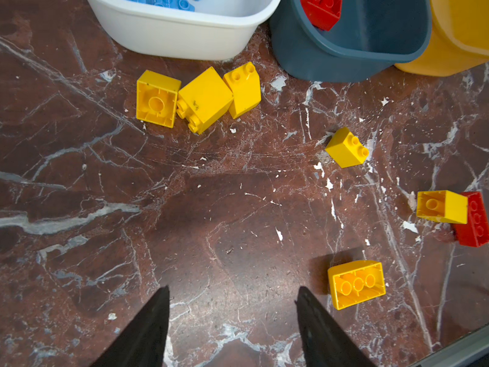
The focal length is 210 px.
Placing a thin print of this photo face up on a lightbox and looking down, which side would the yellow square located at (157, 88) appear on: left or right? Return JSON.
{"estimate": "left"}
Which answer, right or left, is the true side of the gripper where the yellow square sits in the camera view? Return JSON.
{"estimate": "left"}
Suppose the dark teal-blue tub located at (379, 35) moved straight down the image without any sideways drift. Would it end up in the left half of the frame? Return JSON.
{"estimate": "no"}
